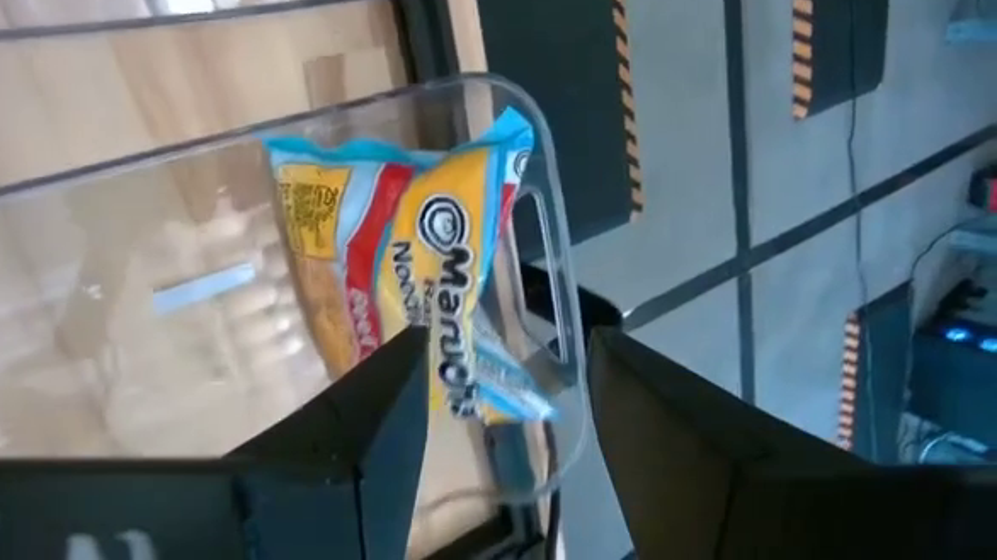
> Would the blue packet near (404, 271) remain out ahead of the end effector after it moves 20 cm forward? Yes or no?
No.
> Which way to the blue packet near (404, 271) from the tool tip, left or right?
left
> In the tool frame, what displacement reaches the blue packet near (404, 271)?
Left 3.1 cm, then down 2.2 cm, then forward 9.6 cm.
